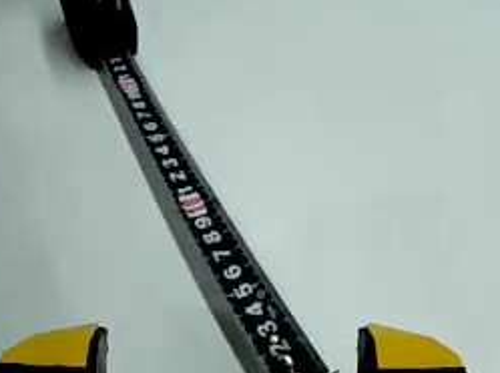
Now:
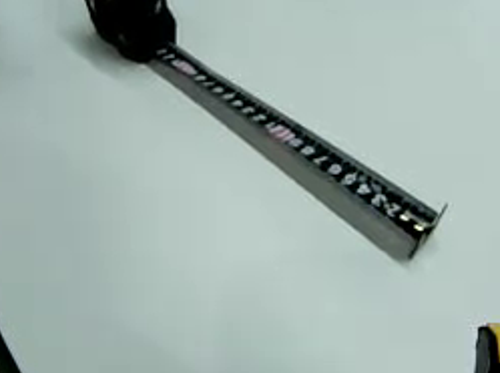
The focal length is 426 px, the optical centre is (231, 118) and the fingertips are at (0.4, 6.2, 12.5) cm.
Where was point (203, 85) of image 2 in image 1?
[138, 115]
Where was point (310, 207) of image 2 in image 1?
[196, 307]
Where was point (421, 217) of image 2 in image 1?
[310, 366]
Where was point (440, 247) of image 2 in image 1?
out of view
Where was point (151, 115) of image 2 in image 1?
[80, 134]
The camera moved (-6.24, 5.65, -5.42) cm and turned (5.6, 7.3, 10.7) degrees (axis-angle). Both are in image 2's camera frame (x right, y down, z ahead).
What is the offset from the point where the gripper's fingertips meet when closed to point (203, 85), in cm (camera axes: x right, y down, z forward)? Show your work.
Same point in image 1: (138, 115)
Lens distortion: small
Without the rotation = (138, 115) rotated by (-5.6, -7.3, -10.7) degrees = (84, 181)
Disparity in x = 84 - 203 = -119 px
Pixels from centre = 84 - 231 = -147 px
Depth = (focal length · move right - pixels from centre · move ahead) / disparity = (426 · (-6.24) - (-147) · (-5.42)) / (-119) = (-2658.24 - 796.74) / (-119) = -3454.98 / (-119) = 29.0 cm
Right of the camera = (x - centre x) · depth / focal length = (203 - 231) · 29.0 / 426 = -1.9 cm
Down from the camera = (y - centre y) · depth / focal length = (85 - 118) · 29.0 / 426 = -2.2 cm
Offset = (right, down, depth) - fingertips = (-1.9, -2.2, 29.0) - (0.4, 6.2, 12.5) = (-2.3, -8.4, 16.5) cm
Is that point where the fingertips would close? no
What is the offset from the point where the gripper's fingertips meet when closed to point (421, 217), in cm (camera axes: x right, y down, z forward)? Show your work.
Same point in image 1: (310, 366)
Lens distortion: too large to triangulate
Depth by eye ≈ 19.2 cm
Right of the camera ≈ 9.4 cm
Down from the camera ≈ 4.9 cm
Offset = (right, down, depth) - fingertips = (9.4, 4.9, 19.2) - (0.4, 6.2, 12.5) = (9.0, -1.3, 6.7) cm
Is that point where the fingertips would close? no
